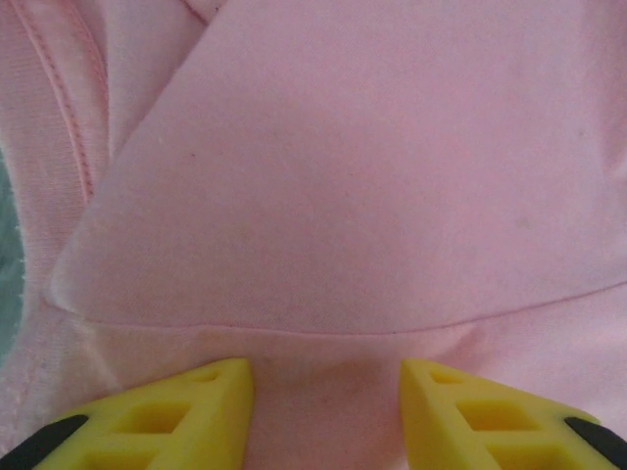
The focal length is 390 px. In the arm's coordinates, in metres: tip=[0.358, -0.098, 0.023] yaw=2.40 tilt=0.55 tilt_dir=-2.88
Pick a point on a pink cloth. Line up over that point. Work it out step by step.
Pink cloth: at (325, 191)
Spot straight below the gripper: (319, 375)
Offset right in the image: about 0.001 m
Offset up in the image: about 0.047 m
Image right, in the arm's axes = (cos(yaw), sin(yaw)) = (cos(2.40), sin(2.40)) = (-0.737, 0.675)
Image up, in the arm's axes = (-sin(yaw), cos(yaw)) = (-0.675, -0.737)
Move = offset right * image right + offset up * image up = 0.001 * (-0.737, 0.675) + 0.047 * (-0.675, -0.737) = (-0.032, -0.034) m
Goal = tip + move = (0.358, -0.098) + (-0.032, -0.034) = (0.326, -0.132) m
Distance to move = sqrt((-0.032)^2 + (-0.034)^2) = 0.047 m
Lined up to begin with (within 0.02 m)? 0.047 >= 0.02, so no
